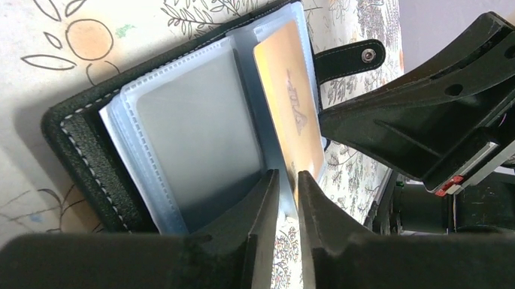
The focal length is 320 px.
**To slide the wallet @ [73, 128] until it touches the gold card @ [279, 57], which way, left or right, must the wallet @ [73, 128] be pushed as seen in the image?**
right

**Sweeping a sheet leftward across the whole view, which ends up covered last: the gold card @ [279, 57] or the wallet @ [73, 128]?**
the wallet

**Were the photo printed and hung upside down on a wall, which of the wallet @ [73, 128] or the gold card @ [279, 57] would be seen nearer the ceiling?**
the wallet

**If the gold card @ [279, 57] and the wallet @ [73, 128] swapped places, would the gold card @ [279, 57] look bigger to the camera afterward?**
yes

